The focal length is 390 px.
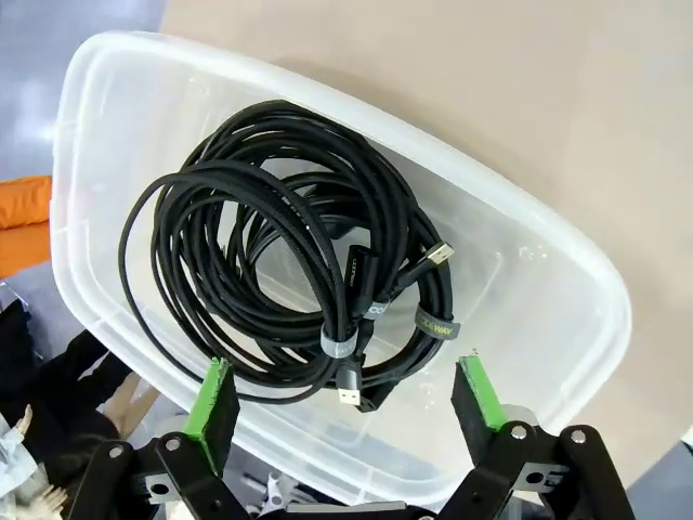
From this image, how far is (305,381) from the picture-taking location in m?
0.237

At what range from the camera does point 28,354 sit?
2319 mm

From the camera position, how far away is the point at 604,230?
0.742ft

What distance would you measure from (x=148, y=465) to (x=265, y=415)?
0.563 ft

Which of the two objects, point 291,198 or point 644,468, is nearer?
point 291,198

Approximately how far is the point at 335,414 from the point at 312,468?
12.9 cm

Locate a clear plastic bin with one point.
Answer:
(546, 285)

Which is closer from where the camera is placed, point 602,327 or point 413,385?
point 602,327

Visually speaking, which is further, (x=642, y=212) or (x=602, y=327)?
(x=642, y=212)

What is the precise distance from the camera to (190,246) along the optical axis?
237mm

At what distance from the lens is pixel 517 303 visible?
0.869 feet

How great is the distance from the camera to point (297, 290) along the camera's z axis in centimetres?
31.1

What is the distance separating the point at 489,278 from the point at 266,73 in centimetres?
19.8

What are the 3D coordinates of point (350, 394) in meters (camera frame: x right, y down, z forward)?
(0.003, 0.075, 0.227)

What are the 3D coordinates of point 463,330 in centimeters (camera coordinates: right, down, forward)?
(9.0, 4.7, 28.5)

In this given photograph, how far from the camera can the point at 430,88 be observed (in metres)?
0.229

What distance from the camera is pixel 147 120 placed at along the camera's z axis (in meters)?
0.249

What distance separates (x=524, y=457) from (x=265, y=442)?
19.3 cm
